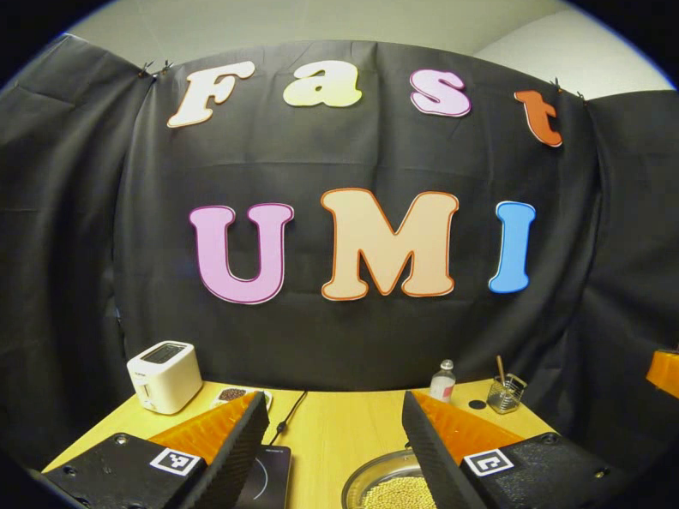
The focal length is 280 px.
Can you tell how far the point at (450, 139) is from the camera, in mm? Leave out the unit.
611
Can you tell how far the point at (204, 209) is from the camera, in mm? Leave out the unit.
662
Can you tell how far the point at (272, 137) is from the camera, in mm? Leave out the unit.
639
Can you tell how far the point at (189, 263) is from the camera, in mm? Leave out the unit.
676
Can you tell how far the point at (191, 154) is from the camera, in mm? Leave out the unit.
658
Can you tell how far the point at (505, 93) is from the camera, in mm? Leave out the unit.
597
